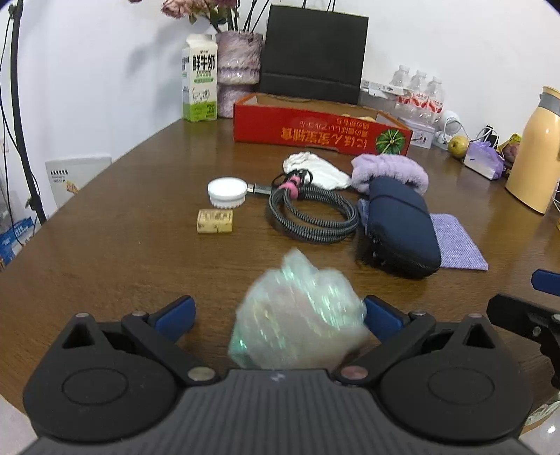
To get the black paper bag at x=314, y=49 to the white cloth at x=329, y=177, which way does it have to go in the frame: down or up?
down
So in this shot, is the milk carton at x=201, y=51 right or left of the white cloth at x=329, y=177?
left
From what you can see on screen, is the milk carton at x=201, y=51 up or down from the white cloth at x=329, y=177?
up
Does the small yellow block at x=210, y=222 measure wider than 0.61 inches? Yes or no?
yes
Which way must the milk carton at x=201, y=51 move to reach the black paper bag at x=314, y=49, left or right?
right
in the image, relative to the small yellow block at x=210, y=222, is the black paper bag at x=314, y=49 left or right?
right
